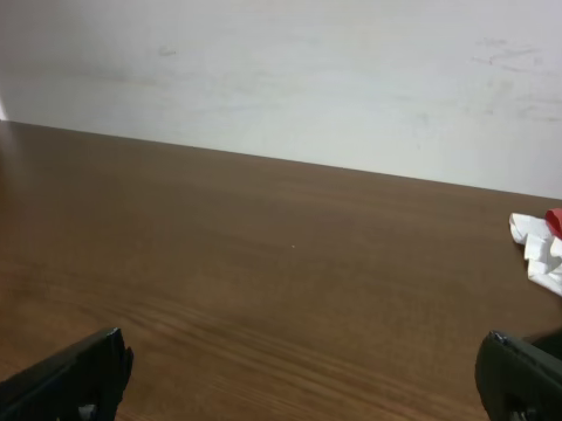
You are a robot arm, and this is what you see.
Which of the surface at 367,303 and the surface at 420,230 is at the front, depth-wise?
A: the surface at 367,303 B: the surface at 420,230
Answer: A
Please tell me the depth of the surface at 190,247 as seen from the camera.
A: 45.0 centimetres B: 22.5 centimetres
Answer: A
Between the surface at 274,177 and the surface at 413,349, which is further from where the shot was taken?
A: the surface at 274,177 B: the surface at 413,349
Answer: A
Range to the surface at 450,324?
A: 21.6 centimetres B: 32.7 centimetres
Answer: B
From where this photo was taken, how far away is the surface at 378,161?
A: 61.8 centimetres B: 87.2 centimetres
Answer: A
